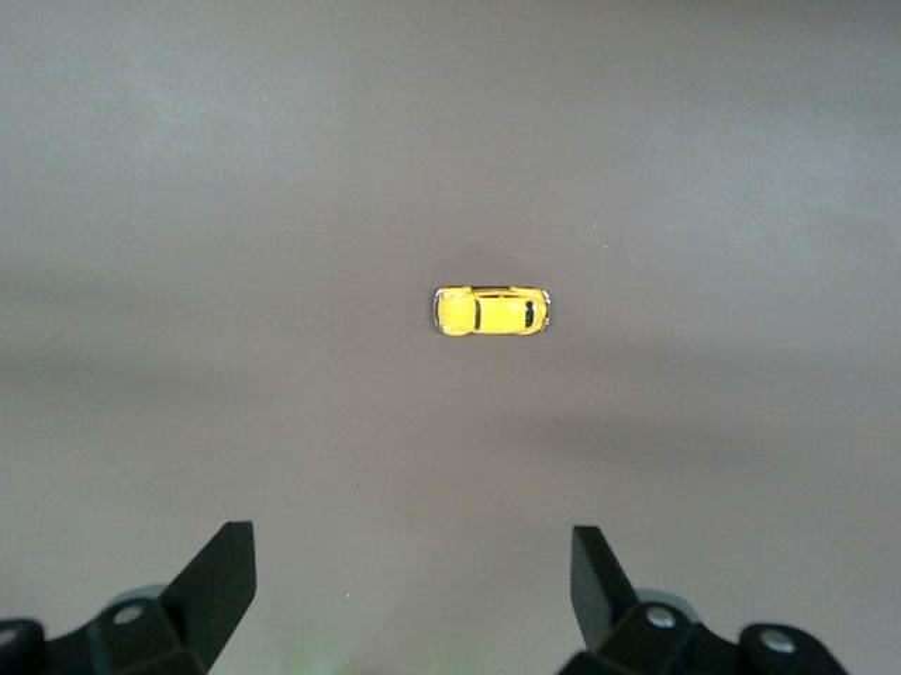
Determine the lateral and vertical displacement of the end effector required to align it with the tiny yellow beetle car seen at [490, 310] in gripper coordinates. Move the gripper 4.8 cm to the right and 4.7 cm up.
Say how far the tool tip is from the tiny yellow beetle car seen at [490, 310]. Distance is 36.2 cm.
